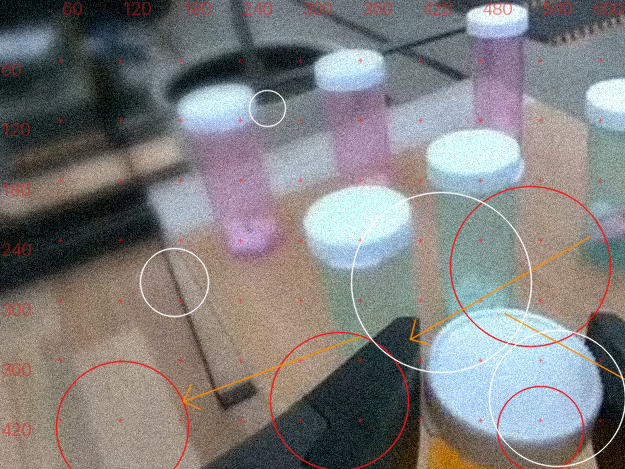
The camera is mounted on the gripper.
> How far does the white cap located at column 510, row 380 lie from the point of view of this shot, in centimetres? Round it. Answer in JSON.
{"estimate_cm": 9}
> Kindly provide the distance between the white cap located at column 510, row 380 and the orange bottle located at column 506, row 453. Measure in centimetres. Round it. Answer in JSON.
{"estimate_cm": 1}
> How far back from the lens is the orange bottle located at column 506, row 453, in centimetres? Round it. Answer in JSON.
{"estimate_cm": 8}
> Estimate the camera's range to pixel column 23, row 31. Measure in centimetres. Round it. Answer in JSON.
{"estimate_cm": 353}
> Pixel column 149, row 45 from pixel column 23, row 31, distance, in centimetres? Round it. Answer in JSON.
{"estimate_cm": 58}
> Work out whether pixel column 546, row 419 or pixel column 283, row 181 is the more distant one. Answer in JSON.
{"estimate": "pixel column 283, row 181"}
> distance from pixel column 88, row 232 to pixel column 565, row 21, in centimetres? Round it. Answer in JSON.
{"estimate_cm": 311}
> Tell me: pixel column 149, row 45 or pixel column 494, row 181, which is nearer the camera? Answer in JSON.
{"estimate": "pixel column 494, row 181"}
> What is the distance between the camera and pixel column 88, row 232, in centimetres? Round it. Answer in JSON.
{"estimate_cm": 55}
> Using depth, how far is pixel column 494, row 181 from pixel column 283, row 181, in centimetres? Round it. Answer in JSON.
{"estimate_cm": 15}
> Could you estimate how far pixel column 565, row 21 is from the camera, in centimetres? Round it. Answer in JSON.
{"estimate_cm": 311}
